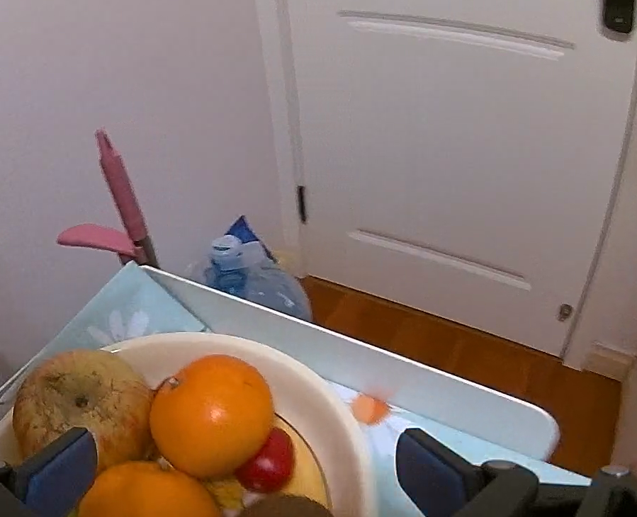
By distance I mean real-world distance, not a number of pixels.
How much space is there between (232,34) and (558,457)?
3.900 feet

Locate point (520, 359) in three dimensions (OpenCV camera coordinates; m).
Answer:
(0.535, 0.250, 1.300)

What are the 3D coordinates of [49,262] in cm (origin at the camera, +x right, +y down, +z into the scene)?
(-44.6, 0.0, 80.3)

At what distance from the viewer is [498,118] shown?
1.036 metres

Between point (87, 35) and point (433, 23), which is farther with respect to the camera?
point (433, 23)

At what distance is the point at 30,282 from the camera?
773 millimetres

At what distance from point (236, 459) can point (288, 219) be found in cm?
127.7

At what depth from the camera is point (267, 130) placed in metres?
1.297

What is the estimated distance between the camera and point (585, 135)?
37.54 inches

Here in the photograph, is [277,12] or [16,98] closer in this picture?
[16,98]

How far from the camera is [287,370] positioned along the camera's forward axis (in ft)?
0.890

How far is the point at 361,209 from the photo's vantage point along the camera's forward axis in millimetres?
1349

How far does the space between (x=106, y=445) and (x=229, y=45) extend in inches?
40.97

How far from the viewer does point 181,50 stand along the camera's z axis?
0.959 m

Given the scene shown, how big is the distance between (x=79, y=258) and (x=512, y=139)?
88.4 cm

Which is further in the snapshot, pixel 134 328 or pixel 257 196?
pixel 257 196

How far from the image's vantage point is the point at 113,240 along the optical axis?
1.674 ft

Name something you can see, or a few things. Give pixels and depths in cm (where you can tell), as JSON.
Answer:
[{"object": "small red fruit", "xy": [268, 459], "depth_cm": 23.2}, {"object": "big wrinkled brownish apple", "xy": [80, 403], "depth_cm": 21.5}, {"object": "blue water bottle", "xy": [257, 282]}, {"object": "oranges", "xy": [211, 413], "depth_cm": 20.9}, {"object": "cream bowl", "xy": [349, 435], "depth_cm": 23.6}]
